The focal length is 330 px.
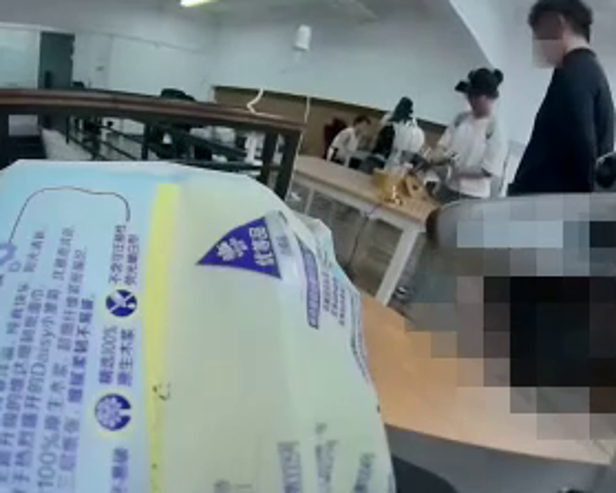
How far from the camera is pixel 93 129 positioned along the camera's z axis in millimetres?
3565

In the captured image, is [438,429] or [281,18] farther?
[281,18]

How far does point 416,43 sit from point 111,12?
5249mm

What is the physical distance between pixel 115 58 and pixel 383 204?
6.39 m

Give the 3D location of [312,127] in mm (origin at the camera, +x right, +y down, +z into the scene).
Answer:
(141, -1953, 5567)

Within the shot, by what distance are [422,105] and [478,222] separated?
5.22 m

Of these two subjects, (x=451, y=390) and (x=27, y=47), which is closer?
(x=451, y=390)

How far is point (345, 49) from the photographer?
5.10 m

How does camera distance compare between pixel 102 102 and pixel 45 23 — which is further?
pixel 45 23

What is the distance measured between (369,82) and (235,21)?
10.326ft

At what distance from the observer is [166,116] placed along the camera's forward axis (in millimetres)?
1060

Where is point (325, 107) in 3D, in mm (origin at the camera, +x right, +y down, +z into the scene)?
(370, -2210, 5392)

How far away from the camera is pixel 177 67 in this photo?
19.674 ft

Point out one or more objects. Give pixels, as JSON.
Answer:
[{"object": "packet", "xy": [168, 443]}]

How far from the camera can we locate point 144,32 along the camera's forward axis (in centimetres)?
538.8

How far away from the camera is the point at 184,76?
6125mm

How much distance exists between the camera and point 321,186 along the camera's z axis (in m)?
1.87

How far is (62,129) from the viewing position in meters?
4.22
